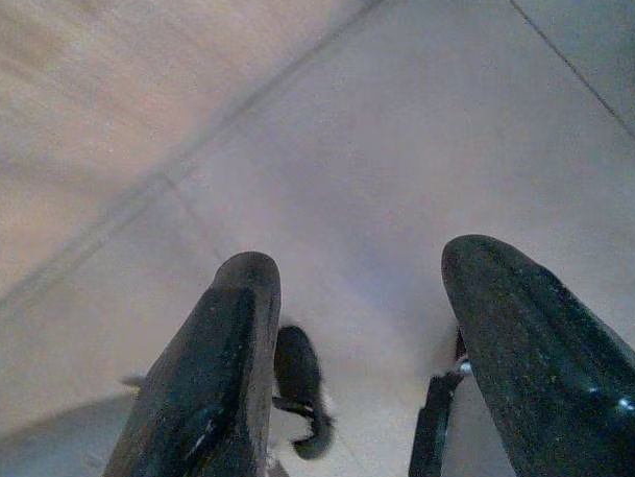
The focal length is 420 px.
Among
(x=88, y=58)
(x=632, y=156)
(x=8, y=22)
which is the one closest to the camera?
(x=8, y=22)

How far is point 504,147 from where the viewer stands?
0.60 meters

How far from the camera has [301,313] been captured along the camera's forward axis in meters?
0.65

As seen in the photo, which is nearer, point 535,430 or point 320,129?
point 535,430

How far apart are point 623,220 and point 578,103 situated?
0.17 metres

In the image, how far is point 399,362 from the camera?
2.028ft

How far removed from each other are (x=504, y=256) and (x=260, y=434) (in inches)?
2.16

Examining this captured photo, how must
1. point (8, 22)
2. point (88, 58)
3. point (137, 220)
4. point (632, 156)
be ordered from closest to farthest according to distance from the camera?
point (8, 22)
point (88, 58)
point (632, 156)
point (137, 220)

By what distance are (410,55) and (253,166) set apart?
290 millimetres

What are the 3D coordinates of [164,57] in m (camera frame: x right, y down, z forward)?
(-0.160, -0.188, 0.430)

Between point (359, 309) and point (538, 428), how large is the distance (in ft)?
1.88

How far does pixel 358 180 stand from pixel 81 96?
0.38 metres

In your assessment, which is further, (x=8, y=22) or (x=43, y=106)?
(x=43, y=106)

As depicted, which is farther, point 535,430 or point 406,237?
point 406,237

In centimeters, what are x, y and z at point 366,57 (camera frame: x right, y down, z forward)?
(7.3, -27.0, 62.2)

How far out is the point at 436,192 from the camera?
61.6 cm

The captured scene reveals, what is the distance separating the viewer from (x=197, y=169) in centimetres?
67.4

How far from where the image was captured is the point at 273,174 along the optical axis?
25.79 inches

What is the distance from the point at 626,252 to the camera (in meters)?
0.58

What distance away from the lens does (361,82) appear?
63.7 centimetres

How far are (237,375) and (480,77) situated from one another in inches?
25.90

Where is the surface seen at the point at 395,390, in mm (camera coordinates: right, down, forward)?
(115, 224, 616)

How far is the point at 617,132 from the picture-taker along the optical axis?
58.1cm
